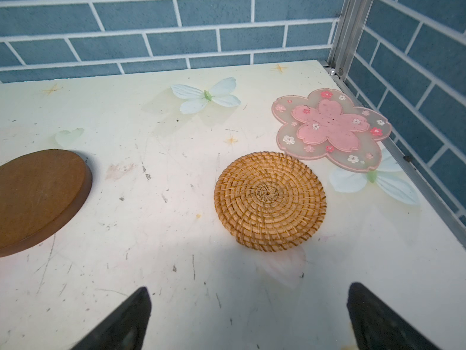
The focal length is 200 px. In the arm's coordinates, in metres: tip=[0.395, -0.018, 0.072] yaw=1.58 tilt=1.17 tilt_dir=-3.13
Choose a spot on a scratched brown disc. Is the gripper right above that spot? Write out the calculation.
Scratched brown disc: at (22, 202)
Spot straight below the gripper: (246, 316)
Error right in the picture ~ -0.208 m
Error up in the picture ~ 0.086 m
Picture right, in the arm's axes = (cos(yaw), sin(yaw)) = (cos(1.58), sin(1.58)) = (-0.009, 1.000)
Picture up, in the arm's axes = (-sin(yaw), cos(yaw)) = (-1.000, -0.009)
Move = error right * picture right + error up * picture up = -0.208 * (-0.009, 1.000) + 0.086 * (-1.000, -0.009) = (-0.084, -0.209) m
Goal = tip + move = (0.395, -0.018) + (-0.084, -0.209) = (0.311, -0.227) m
Distance to move = sqrt((-0.084)**2 + (-0.209)**2) = 0.225 m
Lined up (within 0.02 m)? 0.225 >= 0.02, so no
